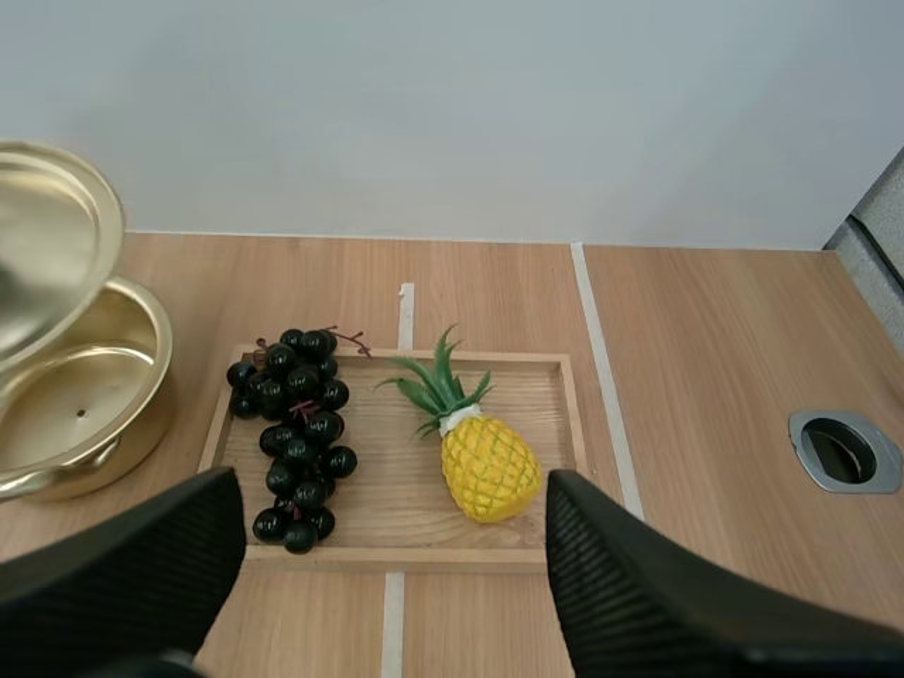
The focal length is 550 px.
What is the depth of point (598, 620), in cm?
8.4
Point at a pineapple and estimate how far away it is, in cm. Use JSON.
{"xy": [490, 469], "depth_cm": 32.8}
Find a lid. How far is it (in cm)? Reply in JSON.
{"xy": [61, 211], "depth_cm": 34.1}
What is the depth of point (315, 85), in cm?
40.9
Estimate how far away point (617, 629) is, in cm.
7.7
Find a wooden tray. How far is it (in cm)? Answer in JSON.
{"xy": [400, 523], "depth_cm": 36.3}
